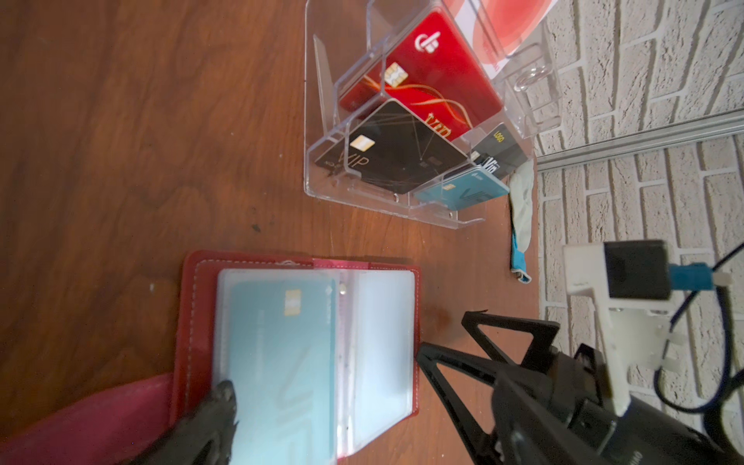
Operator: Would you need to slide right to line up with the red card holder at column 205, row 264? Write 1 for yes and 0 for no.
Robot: 0
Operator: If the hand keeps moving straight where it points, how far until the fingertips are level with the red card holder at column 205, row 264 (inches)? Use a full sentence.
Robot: Depth-wise, along the approach, the red card holder at column 205, row 264 lies in front of the fingers by 1.1 in.
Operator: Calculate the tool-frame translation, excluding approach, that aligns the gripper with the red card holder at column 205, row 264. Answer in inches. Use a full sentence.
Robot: To center the red card holder at column 205, row 264 on the tool axis, the gripper moves 2.4 in to the left and 1.4 in up.
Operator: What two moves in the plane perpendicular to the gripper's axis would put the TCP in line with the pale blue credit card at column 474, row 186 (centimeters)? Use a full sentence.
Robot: The alignment correction needed for the pale blue credit card at column 474, row 186 in the end effector's frame is 9.2 cm to the right and 3.0 cm up.
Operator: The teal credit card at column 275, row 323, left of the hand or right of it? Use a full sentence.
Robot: Measured against the claw, the teal credit card at column 275, row 323 lies left.
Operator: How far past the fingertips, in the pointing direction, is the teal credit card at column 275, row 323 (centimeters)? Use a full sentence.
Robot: Moving straight along its axis, the tool tip reaches the level of the teal credit card at column 275, row 323 after 2.6 cm.
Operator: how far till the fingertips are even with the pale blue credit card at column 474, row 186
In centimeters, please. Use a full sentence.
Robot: The along-axis distance from the fingertips to the pale blue credit card at column 474, row 186 works out to 15.0 cm.
